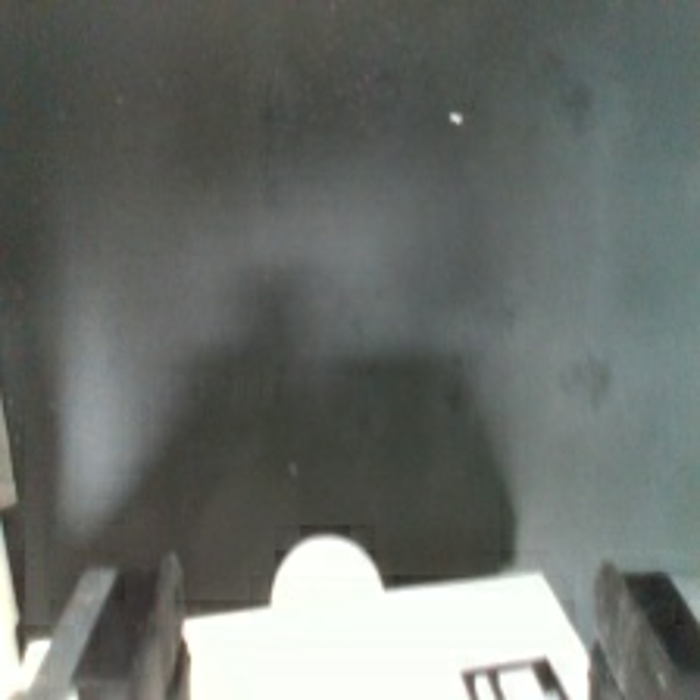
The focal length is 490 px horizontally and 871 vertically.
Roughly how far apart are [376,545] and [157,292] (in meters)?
0.058

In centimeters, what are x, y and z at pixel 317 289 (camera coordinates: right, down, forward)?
(-0.8, -0.7, 10.4)

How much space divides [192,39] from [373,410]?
5.6 centimetres

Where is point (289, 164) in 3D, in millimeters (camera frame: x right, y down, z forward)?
(-13, -20, 99)

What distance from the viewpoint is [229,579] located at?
0.111m

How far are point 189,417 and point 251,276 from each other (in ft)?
0.070

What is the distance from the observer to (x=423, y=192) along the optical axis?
4.14 inches

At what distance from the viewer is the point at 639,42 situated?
0.109m

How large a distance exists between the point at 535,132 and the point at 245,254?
0.064 metres

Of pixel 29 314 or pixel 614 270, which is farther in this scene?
pixel 614 270

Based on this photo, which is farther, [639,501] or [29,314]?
[639,501]

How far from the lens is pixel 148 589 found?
7.3cm

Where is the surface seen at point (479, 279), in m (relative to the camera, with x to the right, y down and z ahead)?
(0.028, -0.008, 0.111)

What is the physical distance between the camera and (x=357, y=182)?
0.102m

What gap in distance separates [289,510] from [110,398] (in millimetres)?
39

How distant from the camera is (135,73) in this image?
9.2 centimetres

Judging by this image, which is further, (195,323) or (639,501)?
(639,501)

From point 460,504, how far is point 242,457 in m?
0.052

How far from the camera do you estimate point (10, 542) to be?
0.331 ft

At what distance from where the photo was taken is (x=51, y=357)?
97 mm

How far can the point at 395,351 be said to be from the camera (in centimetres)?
11.0
